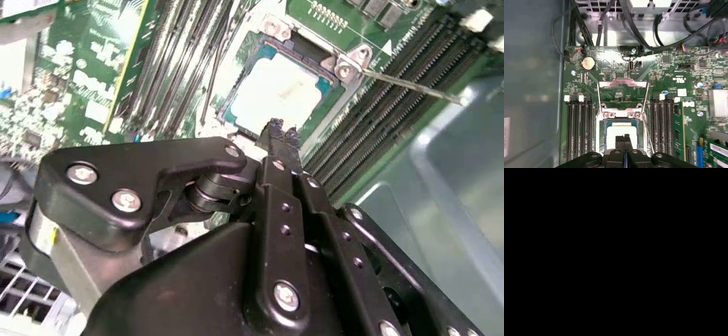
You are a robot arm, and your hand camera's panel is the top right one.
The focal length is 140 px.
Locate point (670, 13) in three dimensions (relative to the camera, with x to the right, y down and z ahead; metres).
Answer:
(0.096, -0.124, 0.239)

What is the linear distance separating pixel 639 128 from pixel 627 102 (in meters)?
0.04

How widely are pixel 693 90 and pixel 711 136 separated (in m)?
0.07

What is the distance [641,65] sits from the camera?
214mm

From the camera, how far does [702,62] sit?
0.22 meters

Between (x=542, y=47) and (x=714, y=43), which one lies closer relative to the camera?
(x=542, y=47)

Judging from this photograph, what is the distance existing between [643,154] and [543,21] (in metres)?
0.17

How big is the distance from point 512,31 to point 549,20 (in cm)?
7.8

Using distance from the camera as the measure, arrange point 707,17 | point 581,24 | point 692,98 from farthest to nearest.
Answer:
1. point 581,24
2. point 692,98
3. point 707,17

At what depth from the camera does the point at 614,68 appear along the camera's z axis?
219mm

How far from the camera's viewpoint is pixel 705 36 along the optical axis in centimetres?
22.5

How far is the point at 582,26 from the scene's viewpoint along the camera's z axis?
234 mm

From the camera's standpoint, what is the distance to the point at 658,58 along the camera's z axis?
0.22m

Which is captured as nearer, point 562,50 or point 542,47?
point 542,47

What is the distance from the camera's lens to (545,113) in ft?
0.55

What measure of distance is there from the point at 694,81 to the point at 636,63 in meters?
0.10

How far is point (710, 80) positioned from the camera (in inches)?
8.53

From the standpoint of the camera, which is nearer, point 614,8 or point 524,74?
point 524,74

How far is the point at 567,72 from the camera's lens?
0.714ft

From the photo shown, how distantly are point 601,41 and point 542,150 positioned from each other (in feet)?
0.60

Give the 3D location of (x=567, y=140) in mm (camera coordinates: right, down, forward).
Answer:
(-70, 81, 203)

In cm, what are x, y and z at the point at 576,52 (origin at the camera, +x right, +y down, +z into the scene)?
(-6.1, -5.2, 21.8)

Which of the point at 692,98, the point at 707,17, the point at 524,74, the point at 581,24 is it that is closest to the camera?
the point at 524,74
